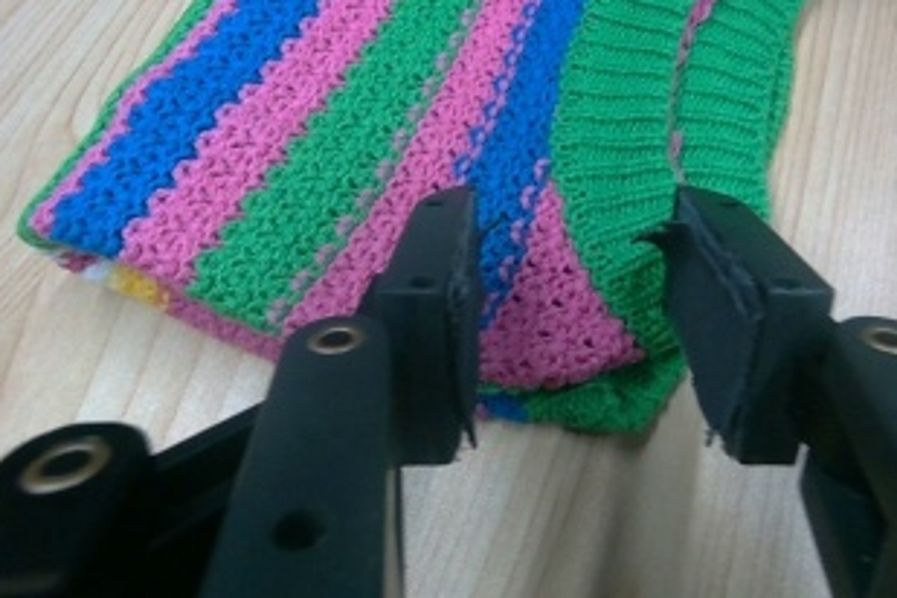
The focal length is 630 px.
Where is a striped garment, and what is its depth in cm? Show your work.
Location: (526, 50)
Edge pixels: (167, 38), (766, 193)
Apparent size = sqrt((766 - 167)^2 + (193 - 38)^2) = 619 px
True size ≈ 12.4 cm
Distance = focal length * true size / apparent size = 630 * 12.4 / 619 = 12.6 cm
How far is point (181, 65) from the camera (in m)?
0.12
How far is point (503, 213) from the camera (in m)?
0.10
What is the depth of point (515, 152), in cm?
12.0
